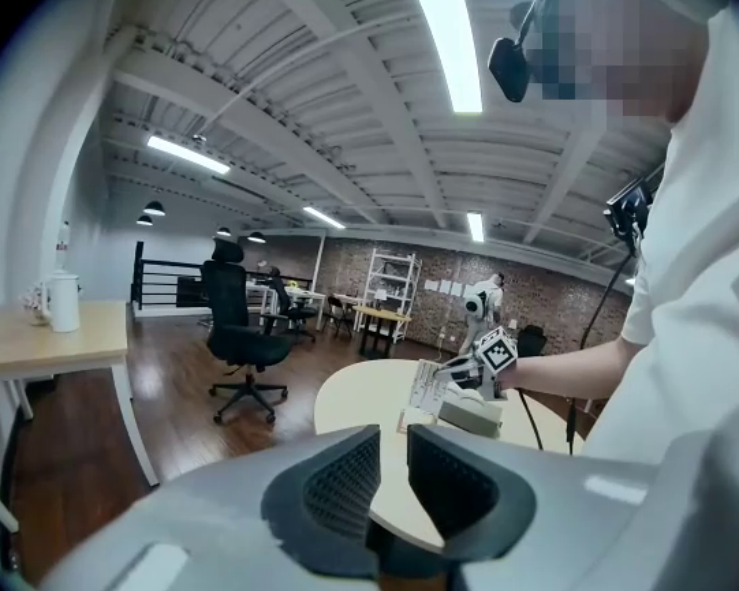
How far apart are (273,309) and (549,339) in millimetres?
5438

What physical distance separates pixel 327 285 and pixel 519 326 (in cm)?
466.9

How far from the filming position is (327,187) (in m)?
3.247

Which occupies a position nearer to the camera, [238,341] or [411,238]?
[238,341]

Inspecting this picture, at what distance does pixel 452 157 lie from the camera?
7.272ft

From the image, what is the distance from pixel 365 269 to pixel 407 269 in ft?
3.558

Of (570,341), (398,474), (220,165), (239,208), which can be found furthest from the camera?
(239,208)

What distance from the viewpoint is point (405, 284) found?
434.6 centimetres

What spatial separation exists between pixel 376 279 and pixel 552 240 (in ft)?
12.516

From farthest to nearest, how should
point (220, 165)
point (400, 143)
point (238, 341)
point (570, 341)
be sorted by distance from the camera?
point (570, 341) > point (220, 165) > point (400, 143) > point (238, 341)

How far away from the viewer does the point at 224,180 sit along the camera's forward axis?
3.742m

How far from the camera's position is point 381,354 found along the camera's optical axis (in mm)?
3342

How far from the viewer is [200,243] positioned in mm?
4958

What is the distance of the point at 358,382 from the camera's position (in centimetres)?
73.4

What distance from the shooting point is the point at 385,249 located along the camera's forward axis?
4817 millimetres

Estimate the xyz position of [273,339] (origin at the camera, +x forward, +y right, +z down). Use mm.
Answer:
(1572, -777, 342)

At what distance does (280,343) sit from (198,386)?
877mm

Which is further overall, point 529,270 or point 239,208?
point 239,208

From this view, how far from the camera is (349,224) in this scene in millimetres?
5006

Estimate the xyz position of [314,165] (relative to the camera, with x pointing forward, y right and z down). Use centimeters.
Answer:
(280.5, -81.7, -192.5)

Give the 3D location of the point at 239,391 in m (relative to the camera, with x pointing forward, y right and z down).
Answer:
(1.347, -1.008, 0.708)

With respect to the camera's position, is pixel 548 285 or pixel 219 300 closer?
pixel 219 300

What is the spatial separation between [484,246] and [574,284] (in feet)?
6.628
